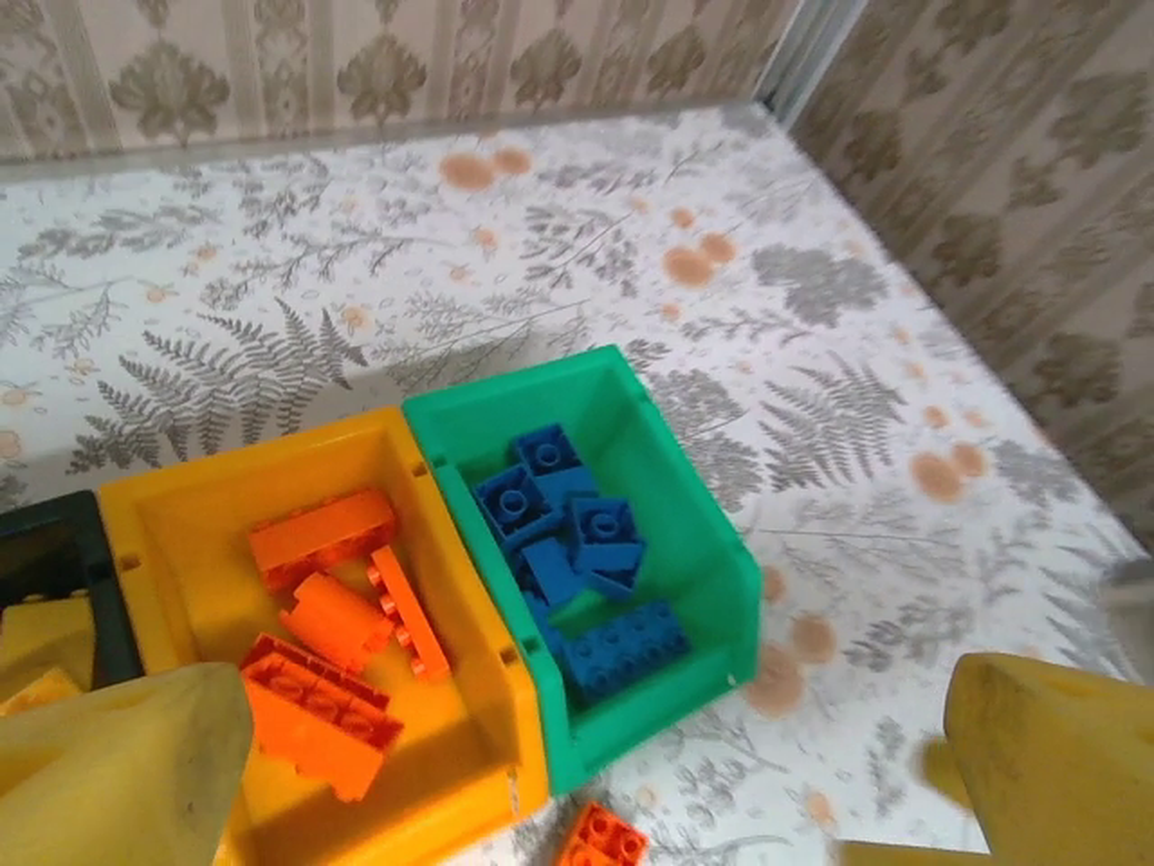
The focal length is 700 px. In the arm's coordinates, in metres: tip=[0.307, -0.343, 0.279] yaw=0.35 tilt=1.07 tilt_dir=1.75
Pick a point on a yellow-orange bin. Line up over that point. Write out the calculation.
Yellow-orange bin: at (478, 713)
Where the gripper would land: (424, 829)
Gap right in the picture: about 0.021 m
Gap up in the picture: about 0.049 m
Picture right, in the arm's axes = (cos(yaw), sin(yaw)) = (cos(0.35), sin(0.35)) = (0.939, 0.343)
Picture up, in the arm's axes = (-sin(yaw), cos(yaw)) = (-0.343, 0.939)
Move = gap right * picture right + gap up * picture up = 0.021 * (0.939, 0.343) + 0.049 * (-0.343, 0.939) = (0.003, 0.053) m
Target = tip + move = (0.307, -0.343) + (0.003, 0.053) = (0.310, -0.290) m
Length of the move = sqrt(0.003^2 + 0.053^2) = 0.053 m
Already lined up (within 0.02 m)? 0.053 >= 0.02, so no
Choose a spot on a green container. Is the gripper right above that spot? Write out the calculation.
Green container: at (698, 567)
Where the gripper would land: (424, 829)
Gap right in the picture: about 0.122 m
Gap up in the picture: about 0.117 m
Picture right, in the arm's axes = (cos(yaw), sin(yaw)) = (cos(0.35), sin(0.35)) = (0.939, 0.343)
Picture up, in the arm's axes = (-sin(yaw), cos(yaw)) = (-0.343, 0.939)
Move = gap right * picture right + gap up * picture up = 0.122 * (0.939, 0.343) + 0.117 * (-0.343, 0.939) = (0.074, 0.152) m
Target = tip + move = (0.307, -0.343) + (0.074, 0.152) = (0.381, -0.191) m
Length of the move = sqrt(0.074^2 + 0.152^2) = 0.169 m
Lined up (within 0.02 m)? 0.169 >= 0.02, so no
